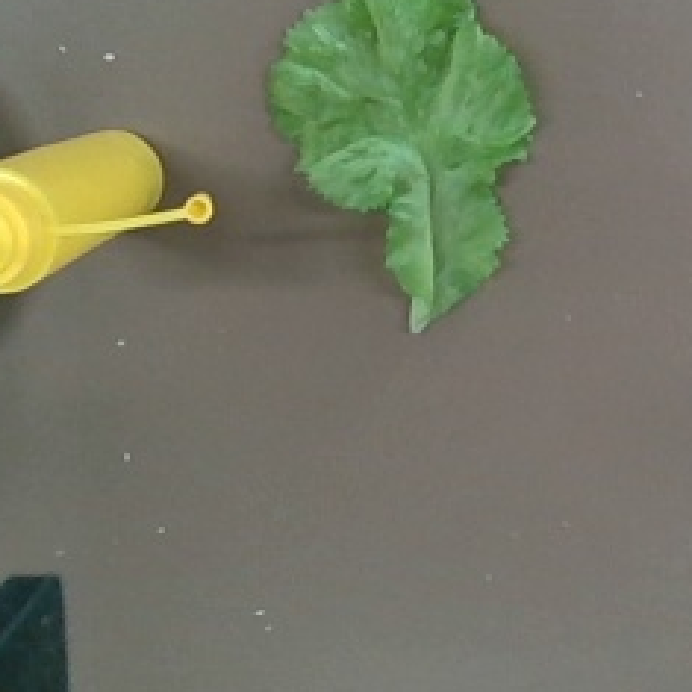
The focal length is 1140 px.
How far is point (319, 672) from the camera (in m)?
0.597
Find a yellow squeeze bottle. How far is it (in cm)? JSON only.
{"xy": [16, 219], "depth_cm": 40.5}
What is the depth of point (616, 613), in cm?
59.0
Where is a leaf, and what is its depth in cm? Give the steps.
Location: (401, 104)
Edge pixels: (329, 4), (503, 249)
Size in pixels = √((503 − 329)² + (249 − 4)²) = 301 px
Real size ≈ 14.3 cm
Depth = focal length × real size ÷ size in pixels = 1140 × 14.3 ÷ 301 = 54.2 cm
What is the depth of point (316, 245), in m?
0.559
